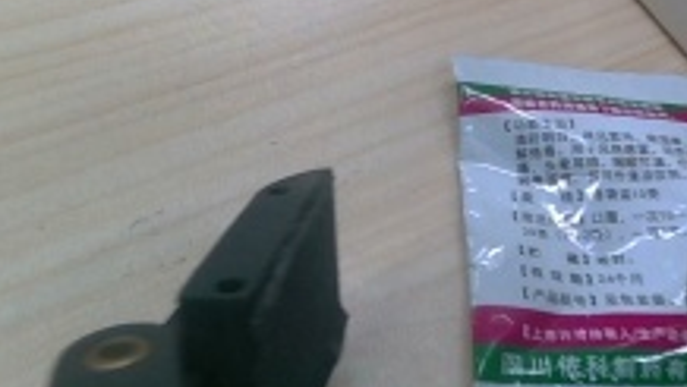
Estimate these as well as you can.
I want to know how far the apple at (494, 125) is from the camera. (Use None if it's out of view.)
None
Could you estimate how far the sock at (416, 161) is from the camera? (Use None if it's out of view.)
None
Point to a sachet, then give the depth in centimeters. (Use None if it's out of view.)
(594, 237), 13.3 cm
